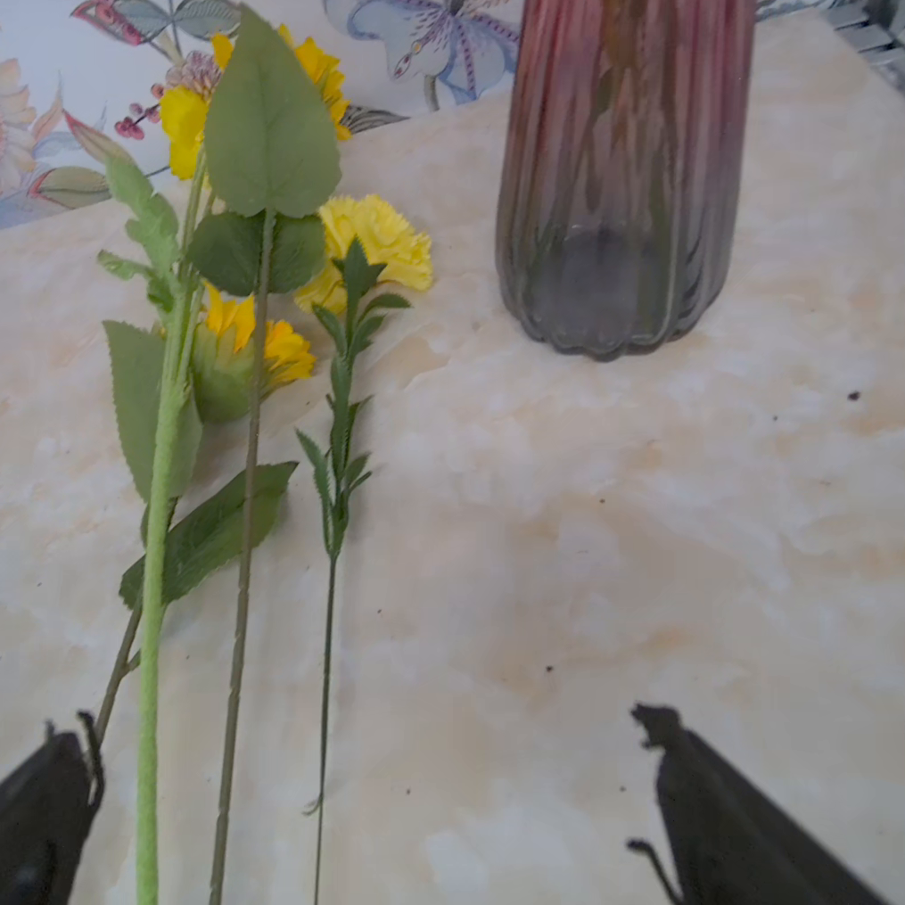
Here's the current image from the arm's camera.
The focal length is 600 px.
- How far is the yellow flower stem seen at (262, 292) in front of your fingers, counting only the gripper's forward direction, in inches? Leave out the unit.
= 9.1
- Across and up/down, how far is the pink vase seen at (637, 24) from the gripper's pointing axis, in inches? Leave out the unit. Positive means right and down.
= [3.3, -4.4]
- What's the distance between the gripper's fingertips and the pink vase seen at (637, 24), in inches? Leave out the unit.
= 8.7
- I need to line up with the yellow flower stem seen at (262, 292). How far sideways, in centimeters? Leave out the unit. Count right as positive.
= -5.6
